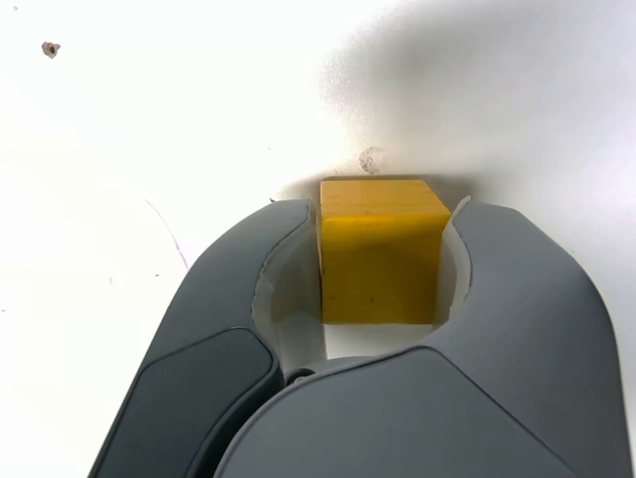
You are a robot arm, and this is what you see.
From the camera's viewpoint, the farther of the yellow cube at (x=381, y=253) and the surface at (x=210, y=156) is the surface at (x=210, y=156).
The camera sees the surface at (x=225, y=151) at a depth of 156 mm.
The camera sees the surface at (x=515, y=301) at a depth of 70 mm.
Measured from the camera, the surface at (x=525, y=286) is 73 mm away.
Taking depth into account, the surface at (x=214, y=208) and the yellow cube at (x=381, y=253) are 84 mm apart.
The distance from the camera to the surface at (x=214, y=208) is 166 mm.
In this image, the depth of the surface at (x=369, y=282) is roughly 115 mm.
The z-distance from the camera to the surface at (x=402, y=282) is 114 mm.
